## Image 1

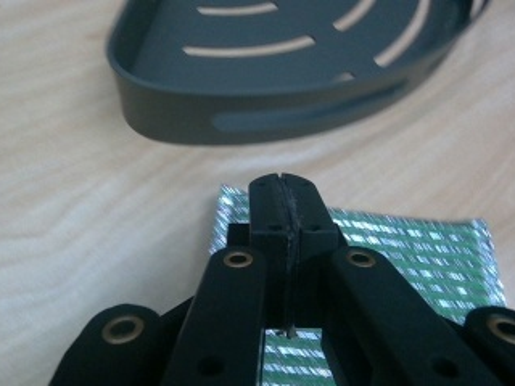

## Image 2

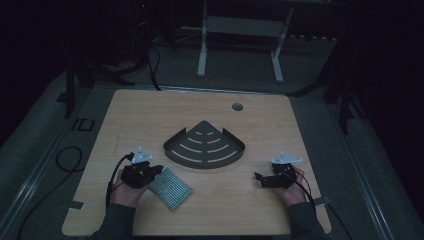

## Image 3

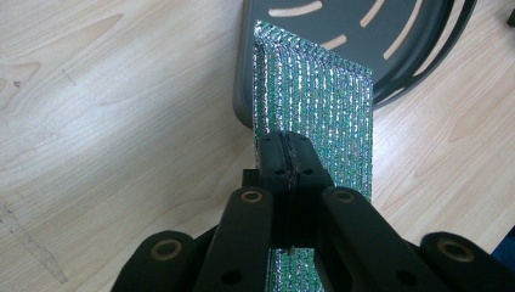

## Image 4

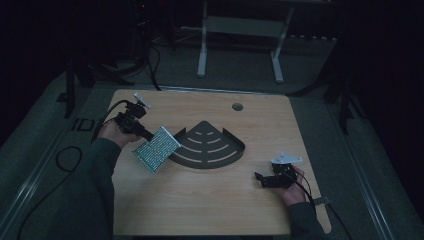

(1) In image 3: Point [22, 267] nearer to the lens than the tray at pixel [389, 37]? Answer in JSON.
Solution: {"result": true}
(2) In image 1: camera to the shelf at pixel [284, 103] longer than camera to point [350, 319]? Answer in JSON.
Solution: {"result": true}
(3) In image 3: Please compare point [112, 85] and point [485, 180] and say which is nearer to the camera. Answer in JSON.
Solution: {"result": "point [112, 85]"}
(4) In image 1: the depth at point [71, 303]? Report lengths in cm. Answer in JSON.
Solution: {"result_cm": 14.1}
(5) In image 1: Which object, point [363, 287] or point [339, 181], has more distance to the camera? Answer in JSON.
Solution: {"result": "point [339, 181]"}
